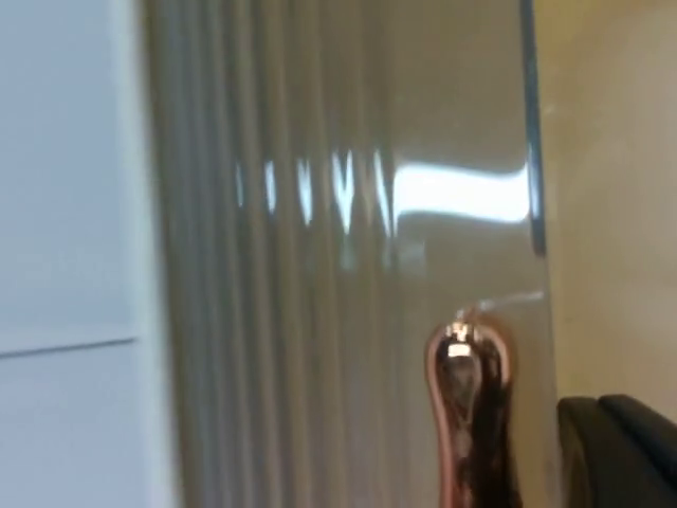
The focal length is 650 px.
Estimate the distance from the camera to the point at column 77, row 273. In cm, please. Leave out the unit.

42.1

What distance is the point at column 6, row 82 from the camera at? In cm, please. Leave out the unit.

39.0

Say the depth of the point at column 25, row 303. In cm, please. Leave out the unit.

40.8

